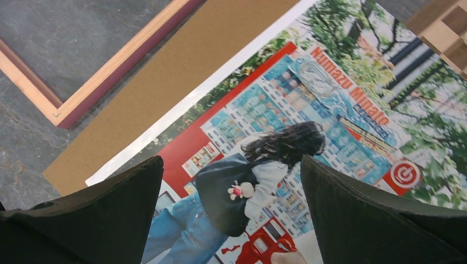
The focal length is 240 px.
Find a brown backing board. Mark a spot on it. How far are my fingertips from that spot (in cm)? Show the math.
Where the fingertips would meet: at (230, 160), depth ~ 14.9 cm
Brown backing board: at (229, 21), depth ~ 28.9 cm
Ahead = object depth - fingertip depth = 28.9 - 14.9 = 14.0 cm
Right of the fingertips ~ -0.3 cm
Down from the fingertips ~ -15.3 cm
Total distance = sqrt(ahead**2 + right**2 + down**2) = sqrt(14.0**2 + (-0.3)**2 + (-15.3)**2) = 20.7 cm
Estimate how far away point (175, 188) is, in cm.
26.9
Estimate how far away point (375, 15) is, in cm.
27.3
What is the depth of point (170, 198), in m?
0.268
